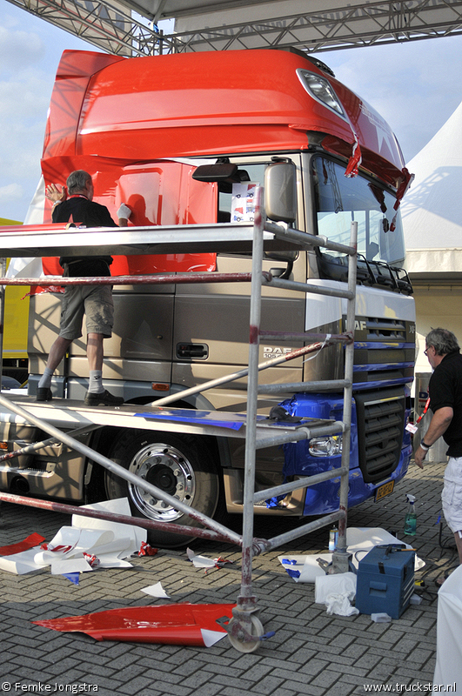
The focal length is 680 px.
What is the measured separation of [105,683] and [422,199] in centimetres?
1243

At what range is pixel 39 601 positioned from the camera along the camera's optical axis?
3.97 meters

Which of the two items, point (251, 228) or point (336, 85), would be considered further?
point (336, 85)

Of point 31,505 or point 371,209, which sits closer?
point 31,505

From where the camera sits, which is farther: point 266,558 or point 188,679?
point 266,558

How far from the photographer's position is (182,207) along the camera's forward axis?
15.9ft

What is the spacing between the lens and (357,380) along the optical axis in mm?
4871

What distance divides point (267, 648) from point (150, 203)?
309cm

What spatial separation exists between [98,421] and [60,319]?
1305 mm

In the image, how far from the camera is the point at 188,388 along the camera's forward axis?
480cm

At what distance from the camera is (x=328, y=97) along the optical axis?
4727 millimetres

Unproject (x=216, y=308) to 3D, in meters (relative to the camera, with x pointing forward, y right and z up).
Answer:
(4.75, -0.10, 0.28)

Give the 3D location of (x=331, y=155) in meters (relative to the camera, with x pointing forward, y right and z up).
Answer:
(4.76, 0.70, 1.35)

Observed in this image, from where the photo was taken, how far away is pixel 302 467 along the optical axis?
4504 millimetres

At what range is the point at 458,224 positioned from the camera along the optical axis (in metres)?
12.9

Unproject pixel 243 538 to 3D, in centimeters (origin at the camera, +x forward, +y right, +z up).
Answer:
(343, 6, -96)

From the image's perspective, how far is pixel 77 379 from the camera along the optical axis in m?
5.34

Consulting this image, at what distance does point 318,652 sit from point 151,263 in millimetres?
2860

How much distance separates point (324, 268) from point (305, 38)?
413 inches

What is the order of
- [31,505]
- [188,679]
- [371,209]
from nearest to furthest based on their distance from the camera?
[188,679]
[31,505]
[371,209]

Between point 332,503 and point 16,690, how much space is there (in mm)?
2383

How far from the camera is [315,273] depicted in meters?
4.54

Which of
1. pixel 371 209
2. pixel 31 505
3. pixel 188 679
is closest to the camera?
pixel 188 679
